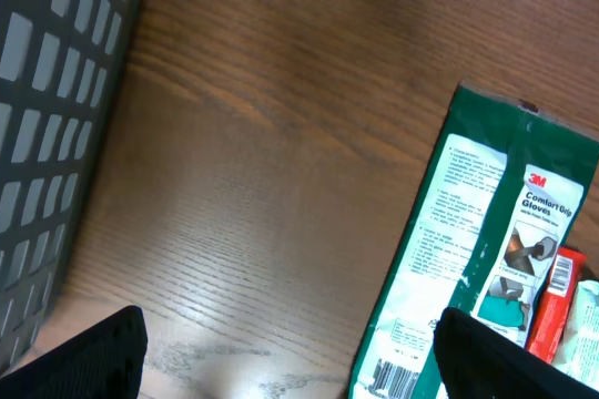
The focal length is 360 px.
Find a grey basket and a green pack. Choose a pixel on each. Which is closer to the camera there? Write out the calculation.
Grey basket: pixel (27, 54), depth ≈ 15.2 cm
Green pack: pixel (510, 171), depth ≈ 29.1 cm
Compare the depths: 15.2 < 29.1
Answer: grey basket
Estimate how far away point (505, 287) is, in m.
0.293
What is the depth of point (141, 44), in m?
0.282
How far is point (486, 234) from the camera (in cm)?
29.1
